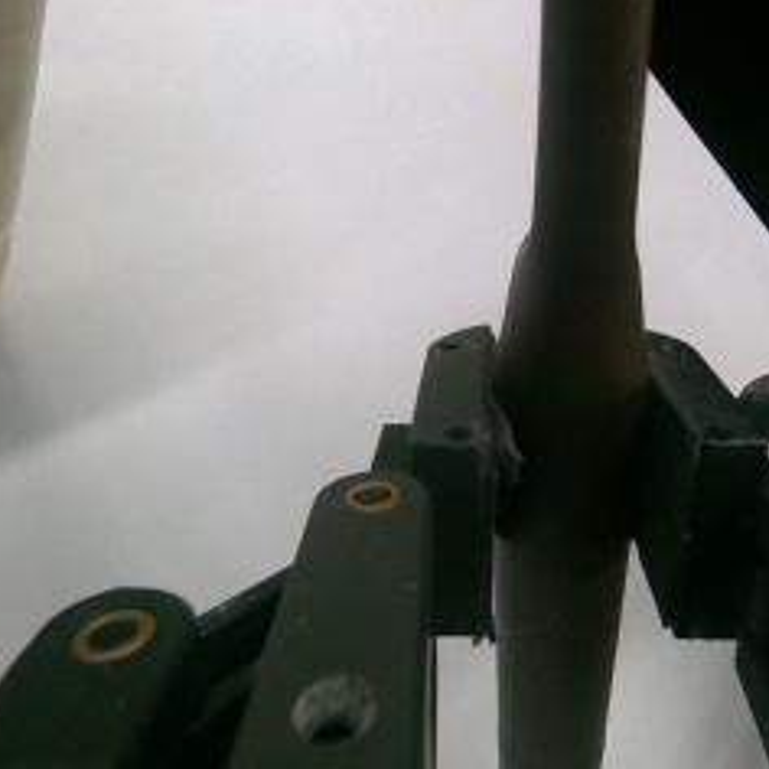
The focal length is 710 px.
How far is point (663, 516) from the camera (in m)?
0.086
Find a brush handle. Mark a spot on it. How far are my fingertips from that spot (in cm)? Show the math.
Where the fingertips would meet: at (545, 390), depth ~ 11.2 cm
Brush handle: at (575, 314), depth ~ 8.3 cm
Forward = object depth - fingertip depth = 8.3 - 11.2 = -2.9 cm
Right of the fingertips ~ 0.1 cm
Down from the fingertips ~ -0.9 cm
Straight-line distance = sqrt(forward**2 + right**2 + down**2) = sqrt((-2.9)**2 + 0.1**2 + (-0.9)**2) = 3.0 cm
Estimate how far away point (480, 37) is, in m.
0.339
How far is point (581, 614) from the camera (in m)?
0.098
